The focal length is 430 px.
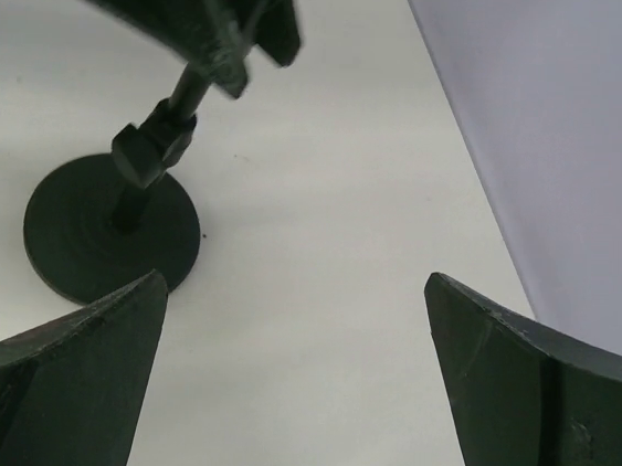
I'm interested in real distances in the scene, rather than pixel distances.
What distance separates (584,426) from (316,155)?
377mm

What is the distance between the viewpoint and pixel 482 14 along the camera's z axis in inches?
22.02

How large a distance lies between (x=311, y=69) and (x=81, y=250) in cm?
30.3

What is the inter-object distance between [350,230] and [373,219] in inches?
1.34

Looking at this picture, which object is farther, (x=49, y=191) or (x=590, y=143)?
(x=590, y=143)

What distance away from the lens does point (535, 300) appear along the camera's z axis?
543mm

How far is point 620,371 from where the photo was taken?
0.241 ft

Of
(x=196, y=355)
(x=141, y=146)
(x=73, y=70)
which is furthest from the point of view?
(x=73, y=70)

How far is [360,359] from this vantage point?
1.234 feet

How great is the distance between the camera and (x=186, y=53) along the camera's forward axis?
141mm

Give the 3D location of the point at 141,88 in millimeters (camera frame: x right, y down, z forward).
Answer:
(-140, -120, 355)

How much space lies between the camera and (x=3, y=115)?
295mm

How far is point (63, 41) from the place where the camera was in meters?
0.334

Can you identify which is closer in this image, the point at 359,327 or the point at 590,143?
the point at 359,327

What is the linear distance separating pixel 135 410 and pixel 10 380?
59 millimetres

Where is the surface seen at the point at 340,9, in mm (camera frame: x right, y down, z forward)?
(37, -276, 527)

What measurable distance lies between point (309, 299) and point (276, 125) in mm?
170

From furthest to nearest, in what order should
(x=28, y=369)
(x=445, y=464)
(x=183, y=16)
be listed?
(x=445, y=464) → (x=183, y=16) → (x=28, y=369)

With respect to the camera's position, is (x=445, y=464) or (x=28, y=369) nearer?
(x=28, y=369)

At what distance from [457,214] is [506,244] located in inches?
3.92

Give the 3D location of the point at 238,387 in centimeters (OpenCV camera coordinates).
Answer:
(-5.3, 11.2, 31.5)

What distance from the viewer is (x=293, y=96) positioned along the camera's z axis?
0.439 meters

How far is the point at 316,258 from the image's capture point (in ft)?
1.270
